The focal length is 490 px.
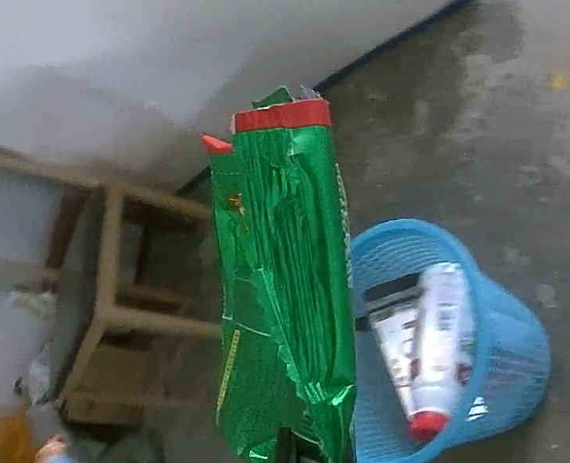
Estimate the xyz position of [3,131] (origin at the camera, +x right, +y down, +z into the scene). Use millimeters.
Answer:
(-971, -390, 1469)

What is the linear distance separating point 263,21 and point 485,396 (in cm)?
83.2

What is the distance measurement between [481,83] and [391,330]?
451mm

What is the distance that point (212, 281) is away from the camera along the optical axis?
135.9 centimetres

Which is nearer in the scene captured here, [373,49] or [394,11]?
[394,11]

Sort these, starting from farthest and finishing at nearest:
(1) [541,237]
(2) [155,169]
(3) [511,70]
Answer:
(2) [155,169], (3) [511,70], (1) [541,237]

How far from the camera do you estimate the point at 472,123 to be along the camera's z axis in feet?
2.350

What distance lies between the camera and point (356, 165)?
0.942 m

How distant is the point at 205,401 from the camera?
1224mm

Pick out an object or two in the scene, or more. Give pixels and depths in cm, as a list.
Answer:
- blue basket [511, 356]: 42.6 cm
- wooden stool [109, 251]: 86.8 cm
- red cap [429, 424]: 40.3 cm
- green foil wrapper [281, 293]: 10.0 cm

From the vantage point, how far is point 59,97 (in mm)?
1267

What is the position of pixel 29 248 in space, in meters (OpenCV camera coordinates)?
(-0.988, 0.029, 1.700)

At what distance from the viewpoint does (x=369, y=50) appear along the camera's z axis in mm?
979

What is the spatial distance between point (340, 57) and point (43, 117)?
36.93 inches

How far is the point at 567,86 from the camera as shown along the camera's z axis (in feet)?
1.908

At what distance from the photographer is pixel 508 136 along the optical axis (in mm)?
652

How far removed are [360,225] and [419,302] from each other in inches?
15.42

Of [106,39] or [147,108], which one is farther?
[147,108]
